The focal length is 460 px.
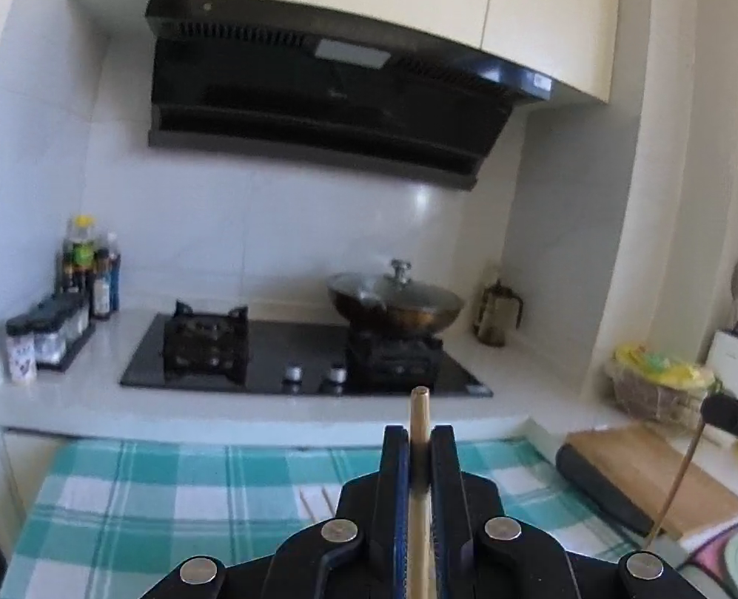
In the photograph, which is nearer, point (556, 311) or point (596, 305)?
point (596, 305)

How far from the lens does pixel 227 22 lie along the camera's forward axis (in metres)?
0.733

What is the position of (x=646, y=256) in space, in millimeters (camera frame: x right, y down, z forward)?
(666, -111, 957)

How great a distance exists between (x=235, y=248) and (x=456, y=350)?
0.654 meters

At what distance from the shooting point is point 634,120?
0.881 metres

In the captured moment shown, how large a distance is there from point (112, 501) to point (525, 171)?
133.0cm

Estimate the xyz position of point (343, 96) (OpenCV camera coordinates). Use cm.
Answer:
(-6.9, -47.7, 100.2)

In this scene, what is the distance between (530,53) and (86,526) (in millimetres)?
1183

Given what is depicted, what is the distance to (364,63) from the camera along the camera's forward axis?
941mm

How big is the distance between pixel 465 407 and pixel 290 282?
62.0cm

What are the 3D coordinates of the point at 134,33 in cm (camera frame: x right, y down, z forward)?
(-62.2, -68.8, 92.5)

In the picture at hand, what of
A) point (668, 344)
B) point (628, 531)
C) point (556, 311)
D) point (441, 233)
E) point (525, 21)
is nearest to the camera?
point (628, 531)

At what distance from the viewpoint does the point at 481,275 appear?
4.610ft

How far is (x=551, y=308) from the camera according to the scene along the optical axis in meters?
1.153

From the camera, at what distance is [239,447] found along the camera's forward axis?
70.4 cm

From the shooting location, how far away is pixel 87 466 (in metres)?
0.565

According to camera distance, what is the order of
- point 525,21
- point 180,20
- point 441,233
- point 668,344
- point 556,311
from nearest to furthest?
point 180,20
point 525,21
point 668,344
point 556,311
point 441,233

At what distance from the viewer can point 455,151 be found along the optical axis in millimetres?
1146

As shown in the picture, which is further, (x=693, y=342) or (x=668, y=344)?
(x=668, y=344)

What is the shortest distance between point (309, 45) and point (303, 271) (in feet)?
1.999

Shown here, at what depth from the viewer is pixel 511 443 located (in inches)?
32.86

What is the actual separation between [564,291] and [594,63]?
1.965 ft

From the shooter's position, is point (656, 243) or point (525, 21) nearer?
point (525, 21)
